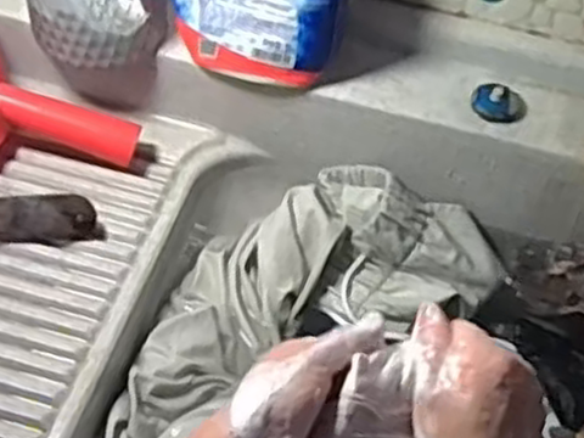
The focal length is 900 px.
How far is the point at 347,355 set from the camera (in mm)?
502

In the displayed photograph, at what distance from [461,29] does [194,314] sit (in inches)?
12.27

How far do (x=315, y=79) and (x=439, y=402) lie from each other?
1.018 feet

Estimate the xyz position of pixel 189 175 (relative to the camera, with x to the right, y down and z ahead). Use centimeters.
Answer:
(-8.4, -3.5, 74.6)

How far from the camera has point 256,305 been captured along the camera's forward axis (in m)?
0.714

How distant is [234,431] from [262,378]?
3.3 cm

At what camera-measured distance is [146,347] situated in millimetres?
672

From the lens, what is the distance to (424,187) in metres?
0.759

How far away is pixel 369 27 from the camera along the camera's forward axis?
747mm

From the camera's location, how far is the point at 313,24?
0.673m

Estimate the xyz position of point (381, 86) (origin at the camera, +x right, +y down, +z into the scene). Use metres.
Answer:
(0.071, -0.104, 0.722)

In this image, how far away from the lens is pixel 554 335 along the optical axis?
0.689 meters

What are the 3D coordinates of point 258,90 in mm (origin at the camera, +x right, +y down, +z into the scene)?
(-26, -101, 722)

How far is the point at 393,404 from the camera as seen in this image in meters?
0.508

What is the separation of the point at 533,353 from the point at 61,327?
1.145 feet

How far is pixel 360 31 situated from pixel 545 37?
5.80 inches

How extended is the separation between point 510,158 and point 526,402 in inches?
10.33

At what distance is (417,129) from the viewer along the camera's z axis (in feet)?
2.354
